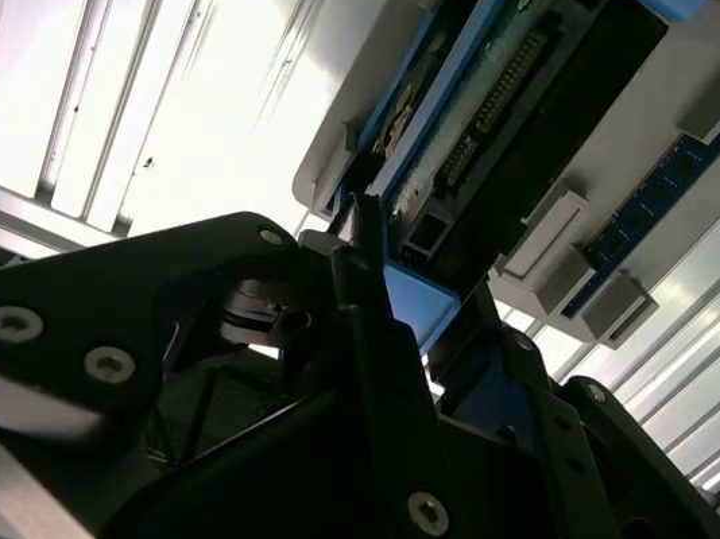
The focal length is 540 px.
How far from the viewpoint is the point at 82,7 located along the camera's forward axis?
235 mm

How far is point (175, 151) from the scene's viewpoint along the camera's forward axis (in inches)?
10.59

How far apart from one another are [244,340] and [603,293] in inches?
9.98

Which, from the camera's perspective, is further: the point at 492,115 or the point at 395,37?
the point at 395,37

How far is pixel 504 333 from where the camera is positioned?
12.3cm

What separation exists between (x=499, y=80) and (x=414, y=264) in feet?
0.139

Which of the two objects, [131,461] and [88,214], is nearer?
[131,461]

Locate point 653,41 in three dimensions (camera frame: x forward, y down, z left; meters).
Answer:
(0.096, -0.042, -0.053)

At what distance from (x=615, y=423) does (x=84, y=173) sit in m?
0.267

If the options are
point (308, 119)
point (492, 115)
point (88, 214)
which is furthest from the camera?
point (88, 214)

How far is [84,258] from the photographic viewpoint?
0.262 ft

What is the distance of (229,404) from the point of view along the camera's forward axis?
54.31 inches

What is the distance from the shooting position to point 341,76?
0.251 metres

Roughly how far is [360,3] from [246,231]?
0.170 metres

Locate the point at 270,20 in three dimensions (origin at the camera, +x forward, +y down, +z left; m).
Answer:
(0.239, -0.110, 0.040)

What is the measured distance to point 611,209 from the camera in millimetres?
278

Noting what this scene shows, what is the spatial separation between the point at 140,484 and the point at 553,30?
0.329 ft

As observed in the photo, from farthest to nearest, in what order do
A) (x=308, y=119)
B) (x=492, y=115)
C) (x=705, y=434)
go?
(x=705, y=434), (x=308, y=119), (x=492, y=115)

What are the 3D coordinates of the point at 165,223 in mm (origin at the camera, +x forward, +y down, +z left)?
(289, -25, 104)

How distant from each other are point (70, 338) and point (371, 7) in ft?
0.700

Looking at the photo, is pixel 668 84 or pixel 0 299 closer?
pixel 0 299

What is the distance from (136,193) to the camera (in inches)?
11.04

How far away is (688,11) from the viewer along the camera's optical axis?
0.089 meters
